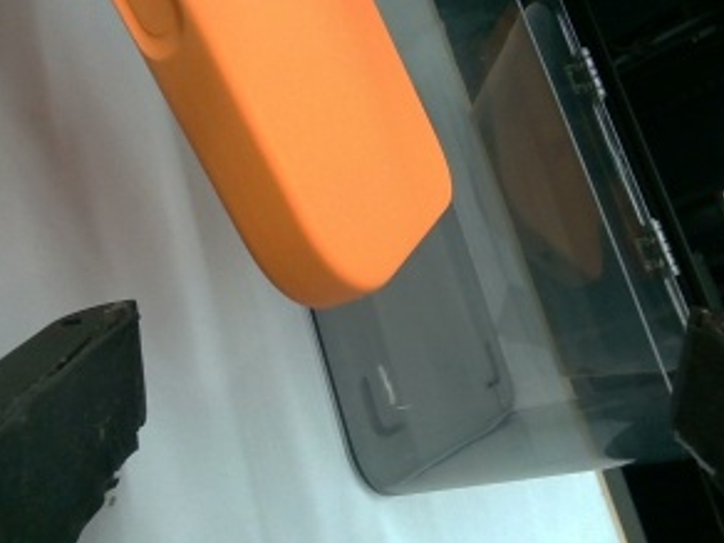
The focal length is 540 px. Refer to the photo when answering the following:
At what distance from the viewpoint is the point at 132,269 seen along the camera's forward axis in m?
0.135

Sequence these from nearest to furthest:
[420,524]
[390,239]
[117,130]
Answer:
[390,239] → [117,130] → [420,524]

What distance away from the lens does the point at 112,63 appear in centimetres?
15.4

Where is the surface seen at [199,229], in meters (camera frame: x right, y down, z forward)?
(-0.048, -0.012, 0.159)

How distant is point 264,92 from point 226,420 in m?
0.101

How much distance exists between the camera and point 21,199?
4.66 inches

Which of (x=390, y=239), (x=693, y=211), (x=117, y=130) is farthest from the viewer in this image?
(x=693, y=211)

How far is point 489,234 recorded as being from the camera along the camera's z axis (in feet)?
0.496

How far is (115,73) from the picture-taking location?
154 mm

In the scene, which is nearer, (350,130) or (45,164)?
(350,130)

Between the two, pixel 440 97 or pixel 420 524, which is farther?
pixel 420 524

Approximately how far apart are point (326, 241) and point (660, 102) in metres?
1.916

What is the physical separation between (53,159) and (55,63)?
0.030 meters

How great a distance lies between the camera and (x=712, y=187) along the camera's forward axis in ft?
4.617

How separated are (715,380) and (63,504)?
8.8 centimetres

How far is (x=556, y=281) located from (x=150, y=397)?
0.105 meters

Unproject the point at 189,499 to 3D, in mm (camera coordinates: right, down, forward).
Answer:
(-41, 54, 126)

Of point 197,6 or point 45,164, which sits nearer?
point 197,6

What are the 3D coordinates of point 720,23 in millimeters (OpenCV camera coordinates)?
(987, -684, 1502)

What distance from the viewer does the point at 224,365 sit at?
0.149 m

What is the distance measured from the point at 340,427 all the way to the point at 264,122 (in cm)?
13.4

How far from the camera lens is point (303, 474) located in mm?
158

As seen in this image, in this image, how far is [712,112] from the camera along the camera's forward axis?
1.563 m
